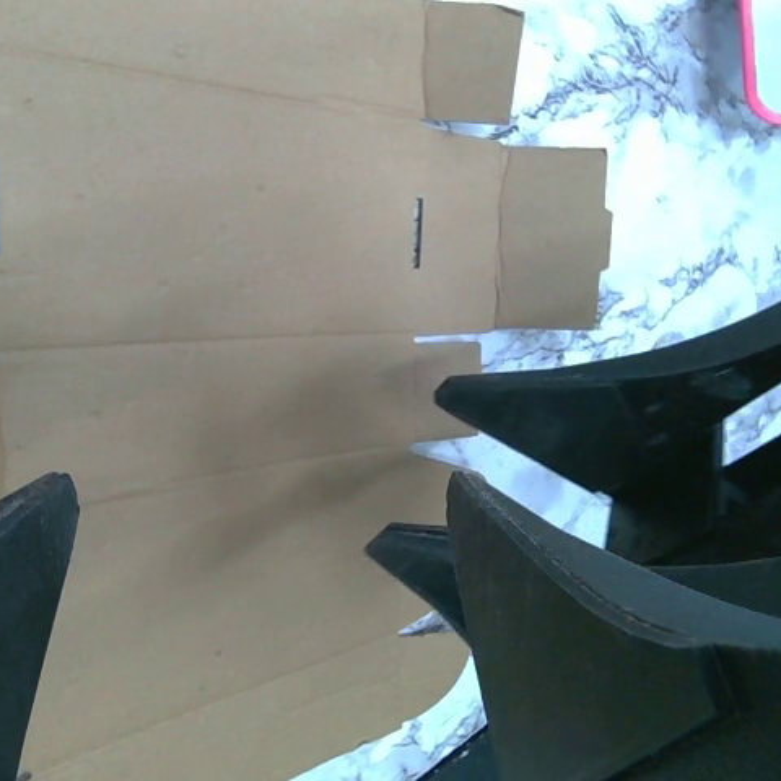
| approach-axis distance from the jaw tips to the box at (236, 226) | 132 mm |
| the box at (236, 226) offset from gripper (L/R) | left: 12 mm |
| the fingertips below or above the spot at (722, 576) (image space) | above |
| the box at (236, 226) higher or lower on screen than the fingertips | higher |
